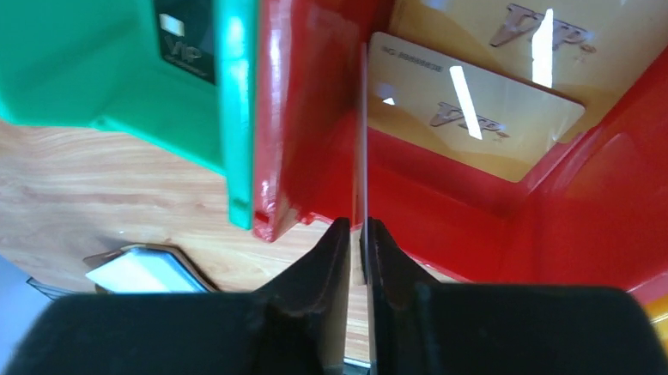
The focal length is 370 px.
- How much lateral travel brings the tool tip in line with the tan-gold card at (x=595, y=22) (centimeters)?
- right by 8.2 centimetres
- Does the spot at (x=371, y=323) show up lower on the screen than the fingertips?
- yes
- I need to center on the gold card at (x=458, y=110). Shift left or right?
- right
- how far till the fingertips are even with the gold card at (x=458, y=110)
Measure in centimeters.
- around 4.1 centimetres
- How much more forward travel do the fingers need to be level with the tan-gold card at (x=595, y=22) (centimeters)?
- around 3.3 centimetres
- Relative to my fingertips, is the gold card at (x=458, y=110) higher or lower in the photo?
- higher
